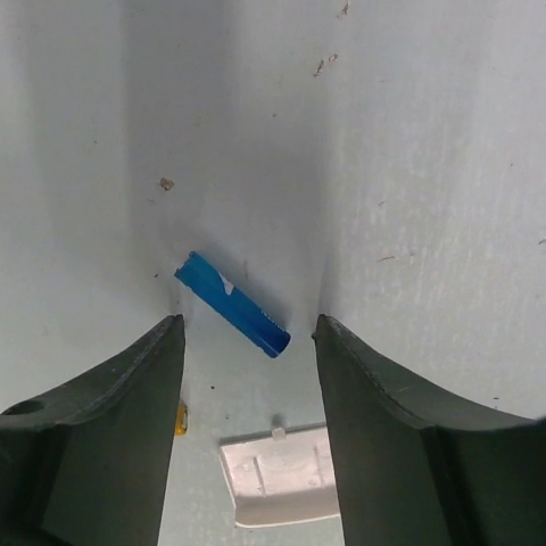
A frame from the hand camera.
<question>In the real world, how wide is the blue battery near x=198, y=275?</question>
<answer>10 millimetres</answer>
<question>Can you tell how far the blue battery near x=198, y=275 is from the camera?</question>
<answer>144 millimetres</answer>
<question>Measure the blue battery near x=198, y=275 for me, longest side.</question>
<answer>44 millimetres</answer>
